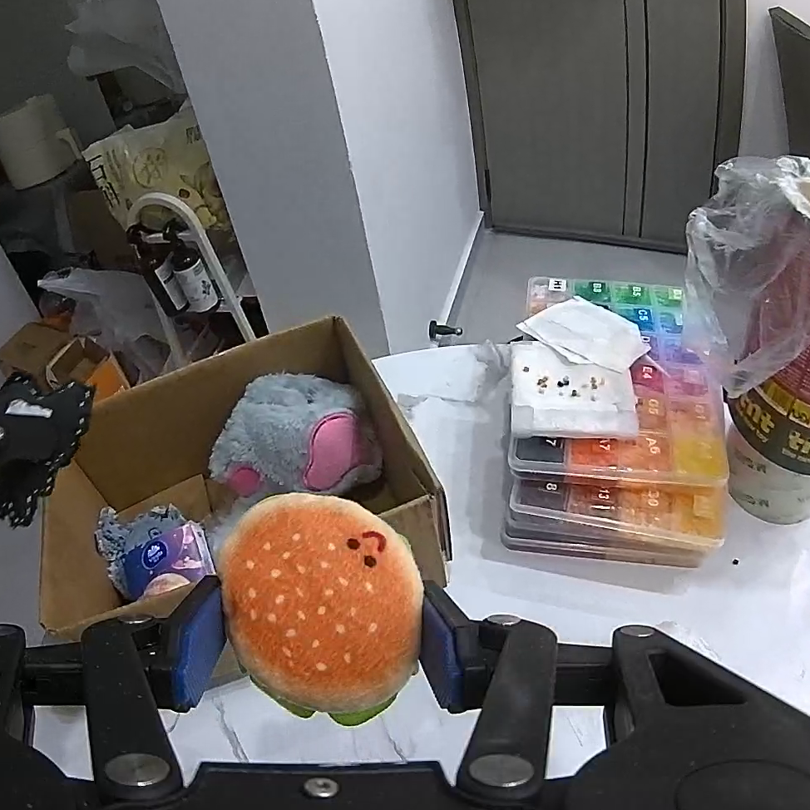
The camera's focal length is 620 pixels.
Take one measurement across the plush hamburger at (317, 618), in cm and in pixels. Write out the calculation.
Actual size ≈ 4.8 cm
Edge pixels: (312, 711), (325, 496)
Apparent size = √((325 - 312)² + (711 - 496)²) = 215 px
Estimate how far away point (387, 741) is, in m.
0.298
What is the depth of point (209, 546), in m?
0.370
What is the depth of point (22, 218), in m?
1.682
